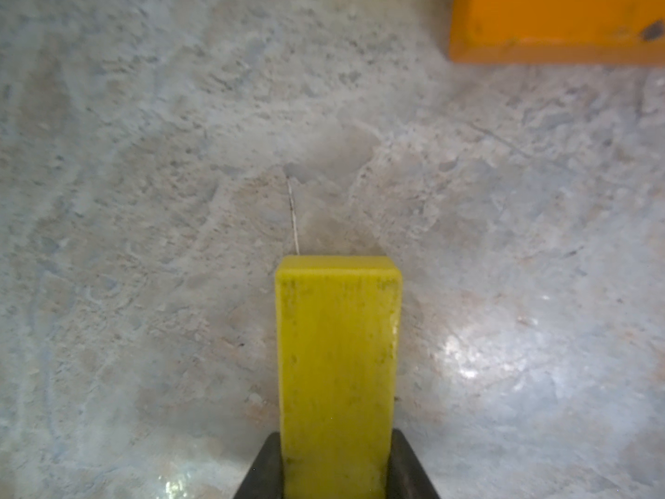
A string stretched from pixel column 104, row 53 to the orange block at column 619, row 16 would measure 105 mm.
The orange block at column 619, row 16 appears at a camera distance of 56 mm.
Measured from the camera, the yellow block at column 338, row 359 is 71 mm away.
